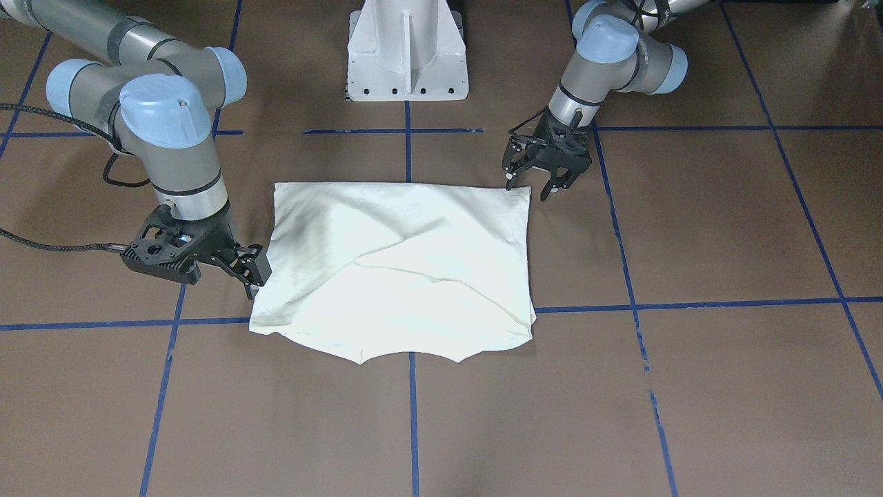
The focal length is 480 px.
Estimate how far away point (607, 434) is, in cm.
76.2
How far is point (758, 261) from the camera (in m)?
0.912
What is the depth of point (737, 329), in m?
0.848
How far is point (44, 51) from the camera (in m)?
1.035
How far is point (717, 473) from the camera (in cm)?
75.0
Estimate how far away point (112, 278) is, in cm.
84.1
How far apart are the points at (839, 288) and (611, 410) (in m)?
0.513
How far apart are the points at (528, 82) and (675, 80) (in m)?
0.383
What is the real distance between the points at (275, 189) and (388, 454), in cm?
52.4
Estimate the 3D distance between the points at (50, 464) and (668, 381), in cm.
97.6
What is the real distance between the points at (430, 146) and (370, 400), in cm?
51.0
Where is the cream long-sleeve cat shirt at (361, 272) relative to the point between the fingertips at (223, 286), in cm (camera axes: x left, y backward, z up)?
-18.7, -11.7, 1.7
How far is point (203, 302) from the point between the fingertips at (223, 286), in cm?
14.1
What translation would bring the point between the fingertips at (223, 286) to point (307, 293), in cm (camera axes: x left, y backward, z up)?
-9.4, -11.0, -2.0
